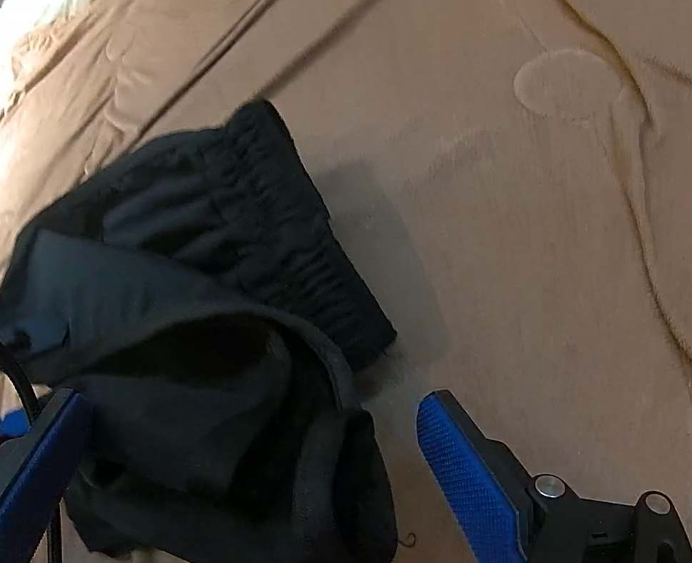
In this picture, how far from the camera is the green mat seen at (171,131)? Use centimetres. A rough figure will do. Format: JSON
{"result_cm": null}
Is the pants seen at (200,400) nearer than 8 cm to the camera or not? Format: JSON
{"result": false}
Can you see an elastic waistband? Format: JSON
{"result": true}
